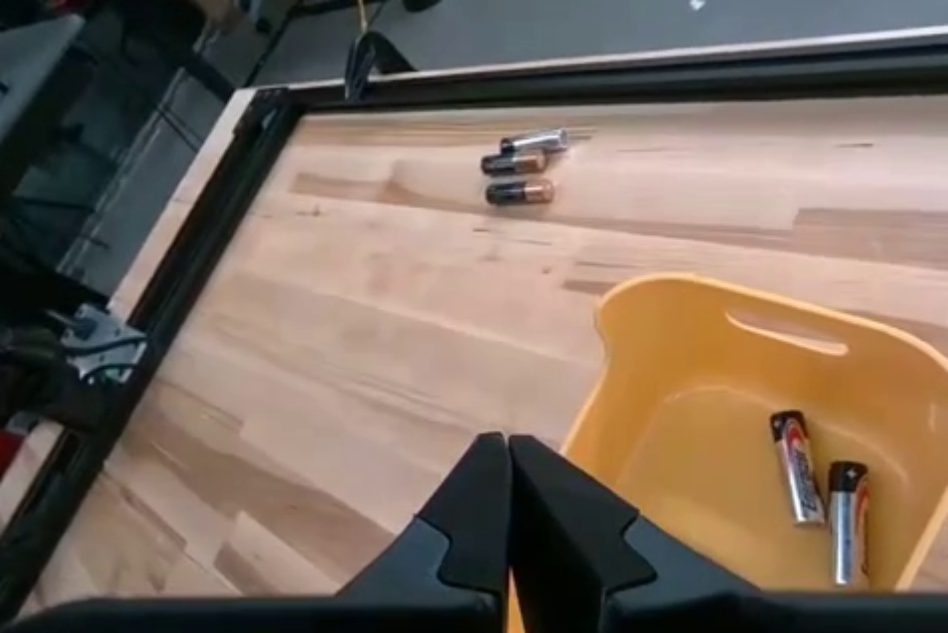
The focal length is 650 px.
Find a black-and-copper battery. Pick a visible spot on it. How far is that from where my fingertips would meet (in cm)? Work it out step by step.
Where the fingertips would meet: at (516, 459), depth ≈ 10.9 cm
Black-and-copper battery: at (789, 430), depth ≈ 28.2 cm
Forward = object depth − fingertip depth = 28.2 − 10.9 = 17.3 cm
Right of the fingertips ≈ 13.6 cm
Down from the fingertips ≈ 1.7 cm
Distance = √(forward² + right² + down²) = √(17.3² + 13.6² + 1.7²) = 22.1 cm
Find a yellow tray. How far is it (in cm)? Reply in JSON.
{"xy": [727, 352], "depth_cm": 29.2}
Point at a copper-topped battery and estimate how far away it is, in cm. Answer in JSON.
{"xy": [509, 162], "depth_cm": 45.9}
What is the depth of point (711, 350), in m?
0.297
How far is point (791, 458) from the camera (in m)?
0.278
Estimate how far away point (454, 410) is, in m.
0.410
